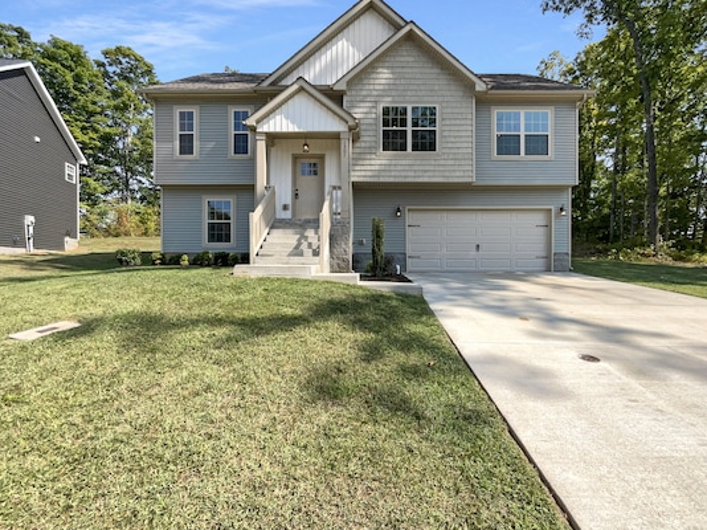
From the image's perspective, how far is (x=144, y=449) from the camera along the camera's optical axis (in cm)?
248

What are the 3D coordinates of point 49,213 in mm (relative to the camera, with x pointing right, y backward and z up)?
(-15050, -19889, 2516)

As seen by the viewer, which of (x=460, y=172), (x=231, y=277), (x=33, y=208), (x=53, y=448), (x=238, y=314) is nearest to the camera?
(x=53, y=448)

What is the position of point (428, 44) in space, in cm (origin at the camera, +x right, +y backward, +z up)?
(222, -1133, 644)

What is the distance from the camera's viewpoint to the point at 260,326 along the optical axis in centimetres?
472

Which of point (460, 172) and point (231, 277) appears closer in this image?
point (231, 277)

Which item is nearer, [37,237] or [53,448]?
[53,448]

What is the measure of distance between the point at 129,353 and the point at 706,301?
974 cm

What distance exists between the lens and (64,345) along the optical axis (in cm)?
399

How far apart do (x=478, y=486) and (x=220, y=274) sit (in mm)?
7028

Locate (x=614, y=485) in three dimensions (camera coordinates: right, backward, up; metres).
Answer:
(1.53, -2.15, -1.28)

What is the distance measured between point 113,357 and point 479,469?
3.40 metres

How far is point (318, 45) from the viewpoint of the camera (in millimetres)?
12618

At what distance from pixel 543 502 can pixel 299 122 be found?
9489 millimetres

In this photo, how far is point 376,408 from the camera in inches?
118

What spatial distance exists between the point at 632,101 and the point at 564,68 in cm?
884

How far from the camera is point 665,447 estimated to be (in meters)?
2.50

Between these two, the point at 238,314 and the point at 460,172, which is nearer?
the point at 238,314

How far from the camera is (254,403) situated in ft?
9.96

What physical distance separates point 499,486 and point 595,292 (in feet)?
25.3

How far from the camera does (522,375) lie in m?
3.67

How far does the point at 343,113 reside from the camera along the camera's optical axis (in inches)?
382

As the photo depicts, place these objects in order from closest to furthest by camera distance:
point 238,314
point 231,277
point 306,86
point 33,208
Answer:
point 238,314 < point 231,277 < point 306,86 < point 33,208
